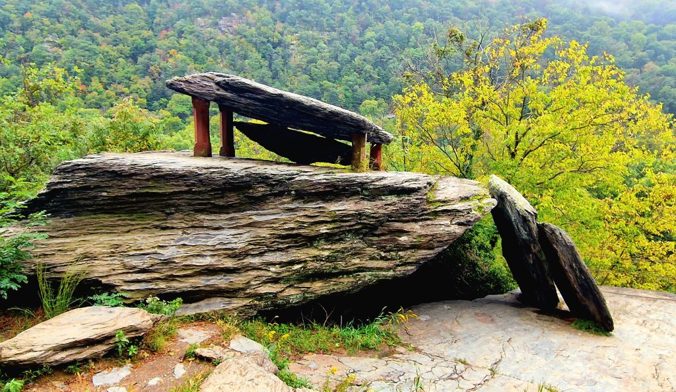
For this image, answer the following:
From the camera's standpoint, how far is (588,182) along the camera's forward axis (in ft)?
46.5

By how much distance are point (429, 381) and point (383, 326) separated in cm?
227

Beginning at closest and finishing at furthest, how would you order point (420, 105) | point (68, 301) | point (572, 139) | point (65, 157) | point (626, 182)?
1. point (68, 301)
2. point (65, 157)
3. point (572, 139)
4. point (420, 105)
5. point (626, 182)

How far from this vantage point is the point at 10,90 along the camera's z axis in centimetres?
3147

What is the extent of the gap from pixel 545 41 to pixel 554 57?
52633 mm

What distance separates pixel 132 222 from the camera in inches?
272

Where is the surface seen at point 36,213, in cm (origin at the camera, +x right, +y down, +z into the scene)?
(-489, 29, 587)

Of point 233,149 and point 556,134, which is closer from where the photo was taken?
point 233,149

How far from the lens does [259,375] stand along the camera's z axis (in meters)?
4.16

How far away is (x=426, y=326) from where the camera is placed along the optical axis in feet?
25.2

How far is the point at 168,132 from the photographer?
3494 cm

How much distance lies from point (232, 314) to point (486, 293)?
7298 mm

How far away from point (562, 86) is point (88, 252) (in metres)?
16.2

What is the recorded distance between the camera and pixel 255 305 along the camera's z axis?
6.68m

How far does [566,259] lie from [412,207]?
3535 mm

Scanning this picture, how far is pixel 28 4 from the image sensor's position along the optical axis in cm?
6019

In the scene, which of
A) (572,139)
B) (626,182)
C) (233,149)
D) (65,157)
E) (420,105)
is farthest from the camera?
(626,182)

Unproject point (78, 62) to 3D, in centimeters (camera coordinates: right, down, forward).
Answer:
(-3464, -1778, 4822)

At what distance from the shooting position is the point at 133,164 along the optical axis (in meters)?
6.93

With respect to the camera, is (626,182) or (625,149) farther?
(626,182)

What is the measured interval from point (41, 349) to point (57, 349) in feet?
0.49

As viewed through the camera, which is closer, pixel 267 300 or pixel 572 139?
pixel 267 300

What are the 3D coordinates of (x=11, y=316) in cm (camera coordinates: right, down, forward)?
(-512, 188, 567)
